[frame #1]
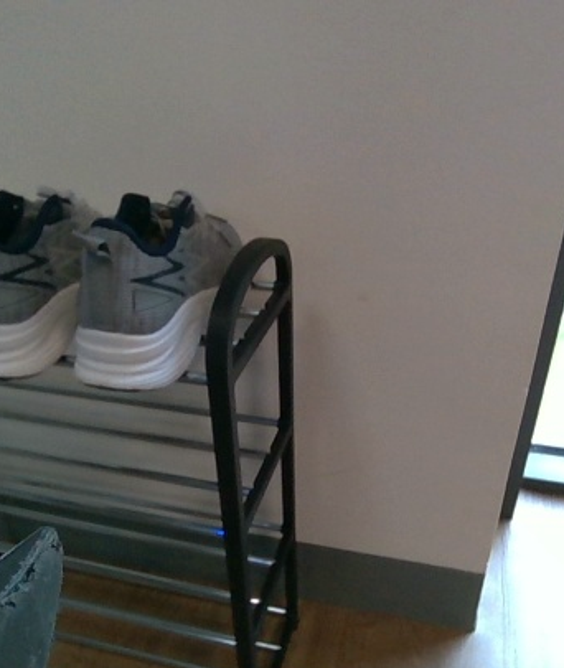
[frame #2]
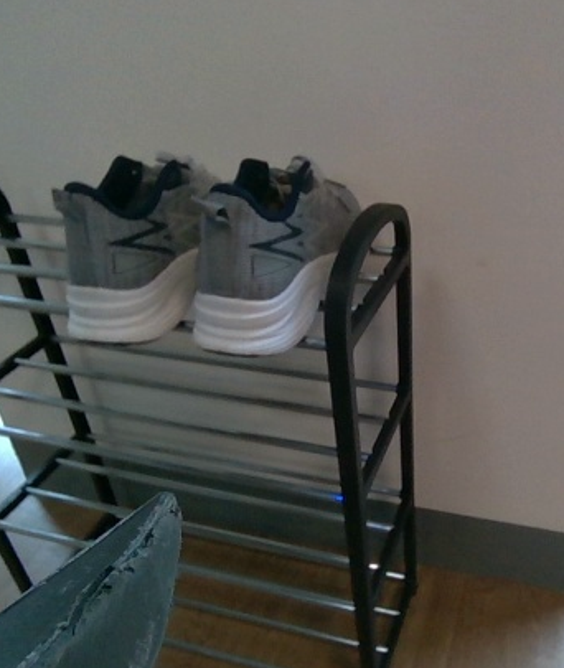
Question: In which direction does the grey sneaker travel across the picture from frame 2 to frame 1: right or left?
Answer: Left.

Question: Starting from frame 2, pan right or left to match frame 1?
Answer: Right.

